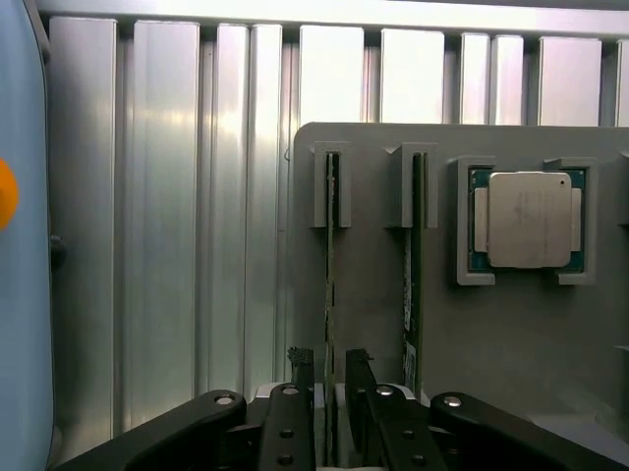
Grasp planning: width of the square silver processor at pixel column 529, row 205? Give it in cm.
3.8 cm
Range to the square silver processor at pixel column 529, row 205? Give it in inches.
6.7 in
